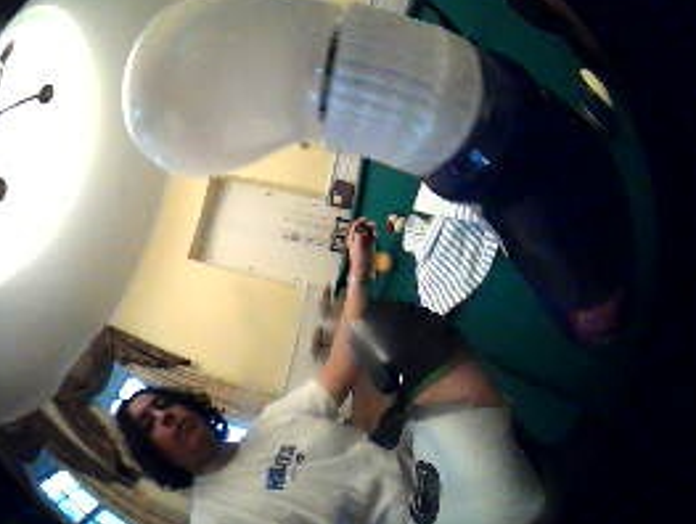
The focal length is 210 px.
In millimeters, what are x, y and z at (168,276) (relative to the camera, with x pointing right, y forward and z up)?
(-2733, 2400, -285)

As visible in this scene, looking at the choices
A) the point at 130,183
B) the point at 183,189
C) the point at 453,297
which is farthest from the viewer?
the point at 183,189

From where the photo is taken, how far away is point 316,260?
10.777 feet

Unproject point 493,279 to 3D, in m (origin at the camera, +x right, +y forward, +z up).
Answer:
(0.200, 0.255, -0.026)

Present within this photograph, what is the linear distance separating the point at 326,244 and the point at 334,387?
9.537ft

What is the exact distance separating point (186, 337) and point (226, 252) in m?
1.49

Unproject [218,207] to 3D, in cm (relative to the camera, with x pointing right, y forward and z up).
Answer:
(-224.2, 304.5, 94.6)

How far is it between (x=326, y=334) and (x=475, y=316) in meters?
2.86

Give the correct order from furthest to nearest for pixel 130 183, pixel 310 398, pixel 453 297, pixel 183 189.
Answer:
pixel 183 189, pixel 130 183, pixel 310 398, pixel 453 297

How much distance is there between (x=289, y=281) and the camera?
313.3 centimetres

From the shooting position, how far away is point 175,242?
8.431 ft

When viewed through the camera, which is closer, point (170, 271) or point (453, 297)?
point (453, 297)

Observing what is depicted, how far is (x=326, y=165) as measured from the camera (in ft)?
10.07

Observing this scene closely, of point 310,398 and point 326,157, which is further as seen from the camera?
point 326,157

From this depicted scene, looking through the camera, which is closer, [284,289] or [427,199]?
[427,199]

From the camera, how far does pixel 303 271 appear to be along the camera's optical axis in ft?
10.57

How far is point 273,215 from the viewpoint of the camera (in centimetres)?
324.6

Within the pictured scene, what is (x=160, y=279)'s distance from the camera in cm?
234.1

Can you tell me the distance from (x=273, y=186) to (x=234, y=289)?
1796 mm

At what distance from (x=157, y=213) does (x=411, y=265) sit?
406.1 centimetres

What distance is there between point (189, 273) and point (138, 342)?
50.63 inches

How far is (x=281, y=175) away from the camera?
291.5 centimetres

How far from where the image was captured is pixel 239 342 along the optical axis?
2453 mm
